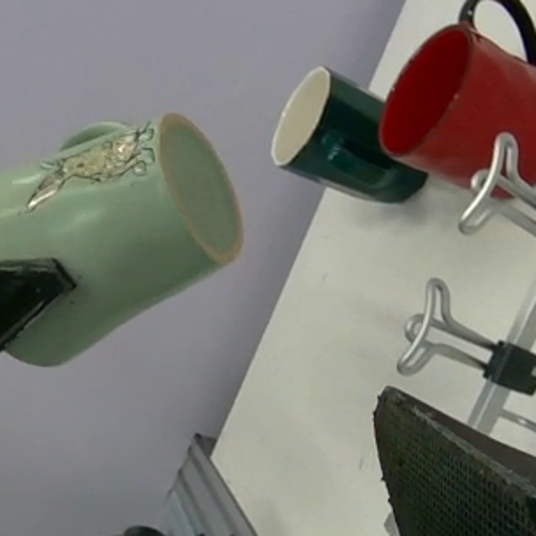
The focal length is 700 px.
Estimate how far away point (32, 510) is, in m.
0.800
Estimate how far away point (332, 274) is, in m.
0.653
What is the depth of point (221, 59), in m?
0.731
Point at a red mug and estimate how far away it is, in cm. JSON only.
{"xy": [473, 85], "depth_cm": 39.6}
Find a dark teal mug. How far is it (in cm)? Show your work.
Pixel: (346, 140)
Edge pixels: (284, 108), (425, 179)
Span in the image = √((425 − 284)² + (179 − 108)²) = 158 px
True span ≈ 12.8 cm
Depth = focal length × true span / span in the image = 700 × 12.8 / 158 = 56.7 cm
